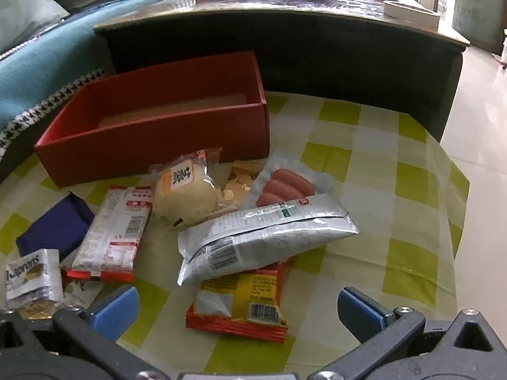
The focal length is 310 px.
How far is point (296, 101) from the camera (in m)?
0.423
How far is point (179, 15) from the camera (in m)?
0.396
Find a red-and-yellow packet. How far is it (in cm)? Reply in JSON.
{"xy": [244, 302], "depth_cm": 21.6}
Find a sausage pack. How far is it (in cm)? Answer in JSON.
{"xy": [286, 183], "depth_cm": 28.8}
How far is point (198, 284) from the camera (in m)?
0.252
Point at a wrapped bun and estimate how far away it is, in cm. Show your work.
Pixel: (184, 191)
Endpoints: (152, 206), (212, 180)
Span in the image = √((212 - 152)² + (206 - 180)²) = 65 px
Real span ≈ 6.0 cm
Distance from the camera = focal length · real span / span in the image = 310 · 6.0 / 65 = 28.6 cm
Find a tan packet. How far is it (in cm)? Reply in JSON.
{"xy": [242, 183], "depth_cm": 30.5}
